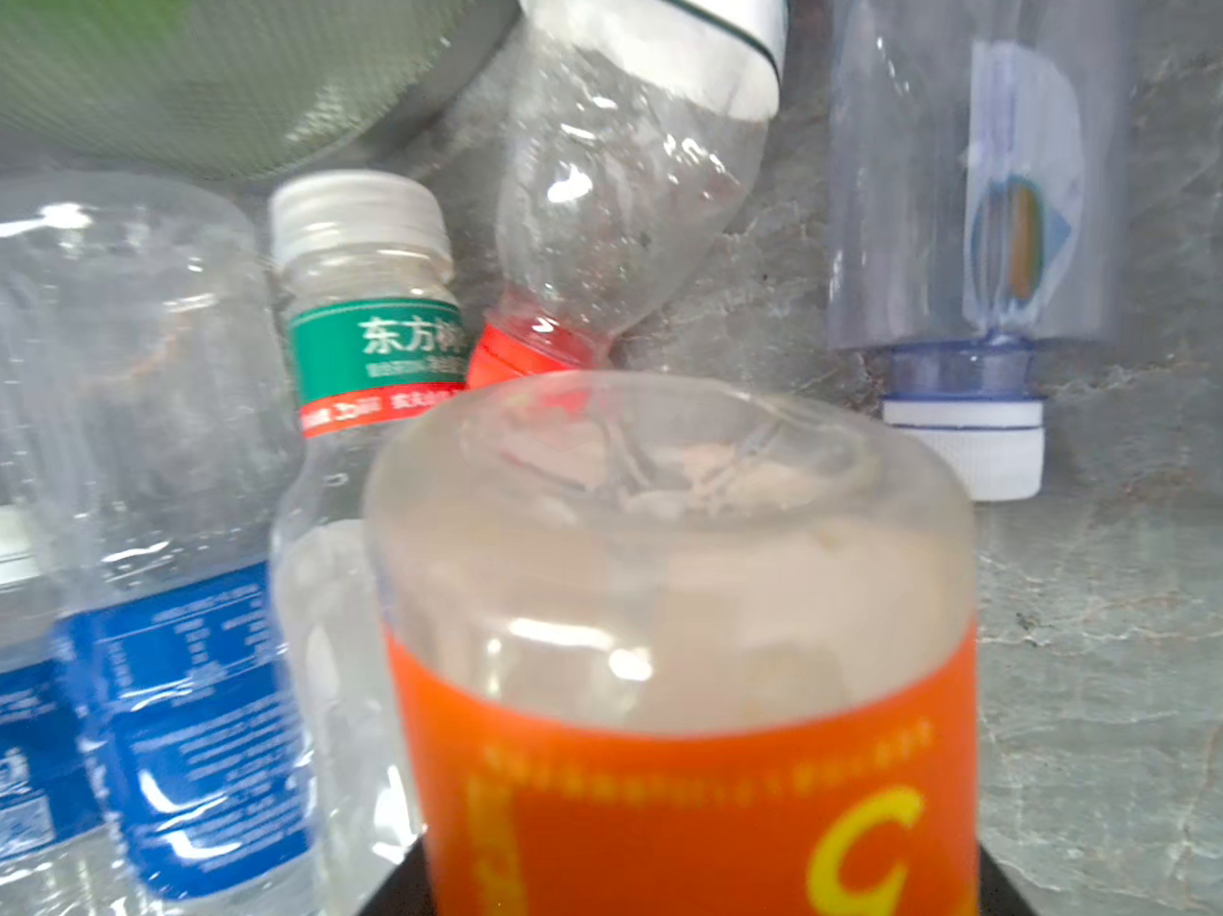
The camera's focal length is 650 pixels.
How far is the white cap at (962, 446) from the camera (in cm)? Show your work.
Actual span ≈ 1.5 cm
Edge pixels: (962, 400), (963, 482)
Span in pixels = √((963 − 962)² + (482 − 400)²) = 82 px
Distance from the camera = focal length × actual span ÷ span in pixels = 650 × 1.5 ÷ 82 = 11.9 cm
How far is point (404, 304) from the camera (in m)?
0.156
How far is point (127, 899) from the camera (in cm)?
18.5
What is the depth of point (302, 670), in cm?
14.5
